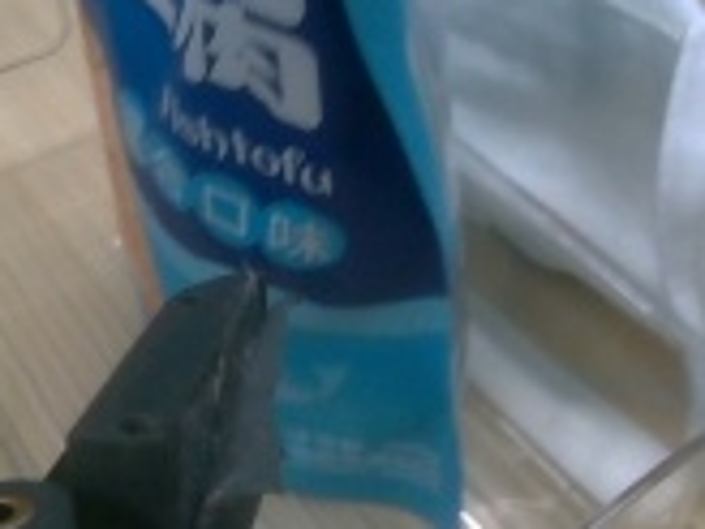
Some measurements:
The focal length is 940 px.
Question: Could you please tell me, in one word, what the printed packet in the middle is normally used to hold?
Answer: Food

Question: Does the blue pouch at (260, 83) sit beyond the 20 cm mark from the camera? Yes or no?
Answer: no

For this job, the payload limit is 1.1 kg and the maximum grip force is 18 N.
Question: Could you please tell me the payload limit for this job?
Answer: The payload limit is 1.1 kg.

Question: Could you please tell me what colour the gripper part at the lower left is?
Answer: Black or dark grey

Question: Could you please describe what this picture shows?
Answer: A blue packet labelled fish tofu is seen close up above a light wood-grain surface, with a dark gripper part in front of it and pale, shiny material to the right.

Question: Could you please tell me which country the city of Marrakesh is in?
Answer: Morocco

